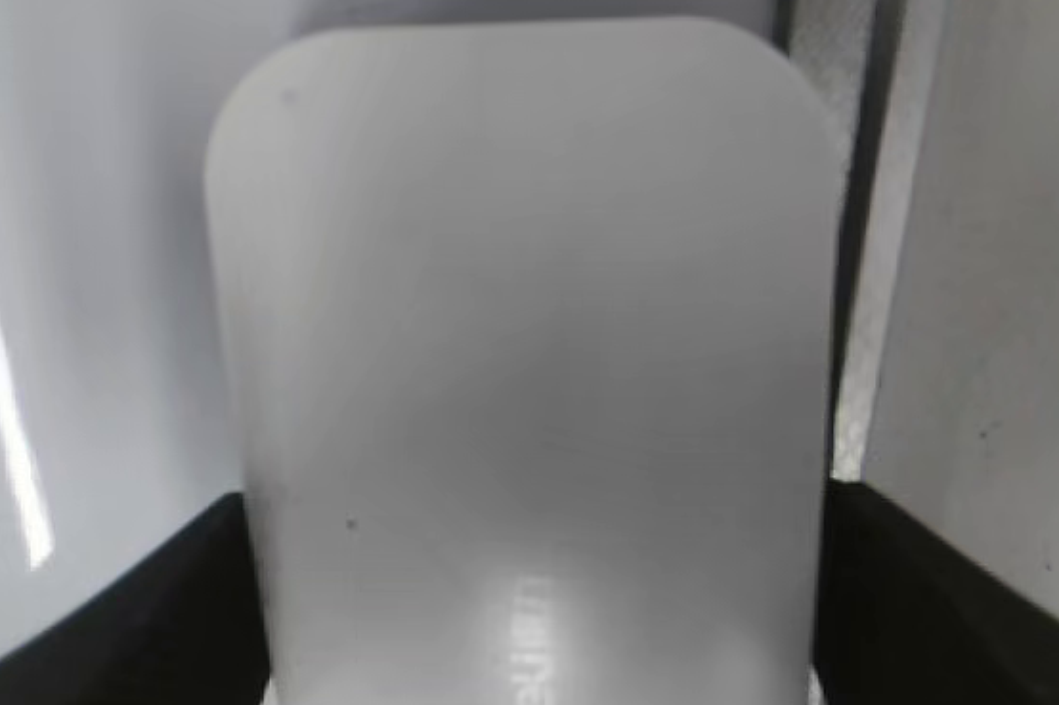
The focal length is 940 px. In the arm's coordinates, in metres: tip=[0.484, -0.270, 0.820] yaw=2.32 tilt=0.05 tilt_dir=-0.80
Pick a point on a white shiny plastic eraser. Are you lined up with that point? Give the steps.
White shiny plastic eraser: pixel (524, 444)
Spot straight below the gripper: (540, 549)
Gap right in the image ≈ -0.001 m
Gap up in the image ≈ 0.024 m
Image right, in the arm's axes = (cos(yaw), sin(yaw)) = (cos(2.32), sin(2.32)) = (-0.681, 0.732)
Image up, in the arm's axes = (-sin(yaw), cos(yaw)) = (-0.732, -0.681)
Move = gap right × image right + gap up × image up = -0.001 × (-0.681, 0.732) + 0.024 × (-0.732, -0.681) = (-0.017, -0.017) m
Target = tip + move = (0.484, -0.270) + (-0.017, -0.017) = (0.467, -0.287) m
Distance to move = √((-0.017)² + (-0.017)²) = 0.024 m
Lined up (within 0.02 m)? 0.024 ≥ 0.02, so no
